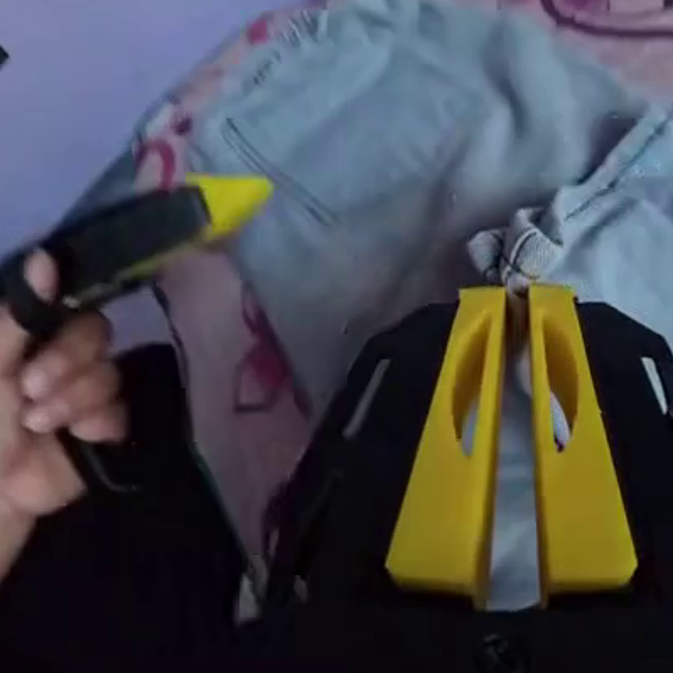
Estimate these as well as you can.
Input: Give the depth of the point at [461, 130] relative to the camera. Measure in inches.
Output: From the viewpoint of this photo, the point at [461, 130] is 11.9 inches away.
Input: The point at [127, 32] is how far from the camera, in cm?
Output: From where the picture was taken, the point at [127, 32] is about 206.2 centimeters away.
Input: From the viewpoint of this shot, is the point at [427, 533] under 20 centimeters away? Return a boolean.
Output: true
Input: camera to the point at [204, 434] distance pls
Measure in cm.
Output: From where the picture was taken, the point at [204, 434] is about 37.0 centimeters away.
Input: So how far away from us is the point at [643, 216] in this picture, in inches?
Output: Relative to the camera, the point at [643, 216] sits at a depth of 7.9 inches.
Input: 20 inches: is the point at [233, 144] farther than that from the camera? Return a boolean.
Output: false
